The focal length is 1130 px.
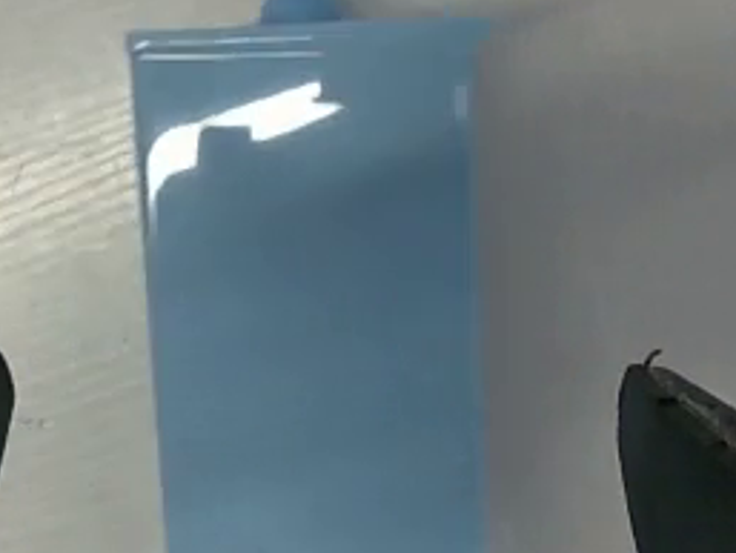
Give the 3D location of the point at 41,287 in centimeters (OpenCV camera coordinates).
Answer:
(-9.0, 0.3, 31.0)

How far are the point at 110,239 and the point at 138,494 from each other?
73 millimetres

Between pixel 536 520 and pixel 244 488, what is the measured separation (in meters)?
0.112

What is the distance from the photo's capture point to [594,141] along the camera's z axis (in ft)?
1.012

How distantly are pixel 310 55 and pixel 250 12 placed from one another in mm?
76

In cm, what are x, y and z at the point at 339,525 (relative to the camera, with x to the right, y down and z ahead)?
(-0.6, 5.5, 24.8)

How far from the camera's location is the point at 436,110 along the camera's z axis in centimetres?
23.4

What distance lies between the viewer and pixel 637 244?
31.3 centimetres

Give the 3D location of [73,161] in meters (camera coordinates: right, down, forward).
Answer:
(-0.080, -0.031, 0.305)

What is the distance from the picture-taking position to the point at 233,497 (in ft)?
0.810

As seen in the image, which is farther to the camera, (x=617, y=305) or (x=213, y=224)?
(x=617, y=305)

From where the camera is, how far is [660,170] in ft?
1.017

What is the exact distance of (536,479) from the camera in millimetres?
324

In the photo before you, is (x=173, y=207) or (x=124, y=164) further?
(x=124, y=164)

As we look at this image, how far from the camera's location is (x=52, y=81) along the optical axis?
30.1cm

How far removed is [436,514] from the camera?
0.248 m

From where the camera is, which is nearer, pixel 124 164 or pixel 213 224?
pixel 213 224

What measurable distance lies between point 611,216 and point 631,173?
0.013 m

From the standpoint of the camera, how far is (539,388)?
319 mm

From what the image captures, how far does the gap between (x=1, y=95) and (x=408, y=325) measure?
0.449ft
